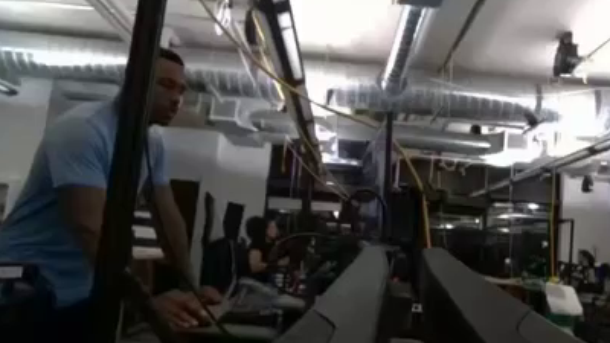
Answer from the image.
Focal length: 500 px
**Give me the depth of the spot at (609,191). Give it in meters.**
4.59

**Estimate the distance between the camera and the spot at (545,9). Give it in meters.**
3.15

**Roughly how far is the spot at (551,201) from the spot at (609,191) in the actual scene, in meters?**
0.60

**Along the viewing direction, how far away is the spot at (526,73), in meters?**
3.93

